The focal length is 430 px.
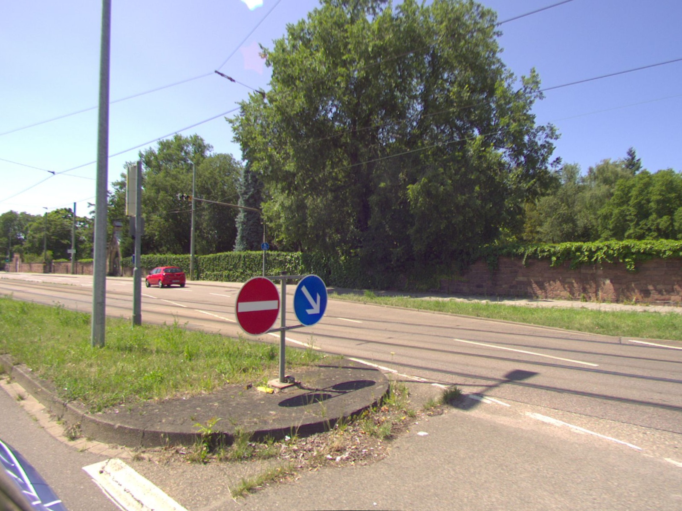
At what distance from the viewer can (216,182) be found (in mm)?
49080

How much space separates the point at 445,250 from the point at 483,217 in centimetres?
435

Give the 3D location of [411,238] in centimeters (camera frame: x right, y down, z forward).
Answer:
(378, -90, 2272)

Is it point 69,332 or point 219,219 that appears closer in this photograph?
point 69,332

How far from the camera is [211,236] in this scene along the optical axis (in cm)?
5053

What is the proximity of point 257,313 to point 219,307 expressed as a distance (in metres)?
3.06

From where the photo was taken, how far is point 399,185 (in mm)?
22360

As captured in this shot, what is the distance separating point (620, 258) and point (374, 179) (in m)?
11.8

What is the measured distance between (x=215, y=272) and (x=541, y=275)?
89.4ft

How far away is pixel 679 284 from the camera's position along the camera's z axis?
15.5 meters

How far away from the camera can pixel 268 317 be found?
1373cm

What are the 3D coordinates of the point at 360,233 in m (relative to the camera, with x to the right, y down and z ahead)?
(1.09, -1.18, 23.41)

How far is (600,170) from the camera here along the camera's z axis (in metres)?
59.9

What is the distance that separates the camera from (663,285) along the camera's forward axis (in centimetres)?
1580

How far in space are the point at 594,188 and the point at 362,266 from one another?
55938mm

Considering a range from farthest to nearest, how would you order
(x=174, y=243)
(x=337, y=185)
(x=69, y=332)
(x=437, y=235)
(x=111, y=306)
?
(x=174, y=243), (x=337, y=185), (x=437, y=235), (x=111, y=306), (x=69, y=332)

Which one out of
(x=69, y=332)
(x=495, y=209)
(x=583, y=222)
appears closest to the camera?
(x=69, y=332)

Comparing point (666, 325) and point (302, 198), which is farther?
point (302, 198)

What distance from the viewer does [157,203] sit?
4865 centimetres

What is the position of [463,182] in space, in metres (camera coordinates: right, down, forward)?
(6.04, -3.49, 20.65)

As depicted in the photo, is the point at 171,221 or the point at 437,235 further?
the point at 171,221

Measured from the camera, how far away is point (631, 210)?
52.1 meters

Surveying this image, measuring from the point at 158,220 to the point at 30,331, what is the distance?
44.7 m
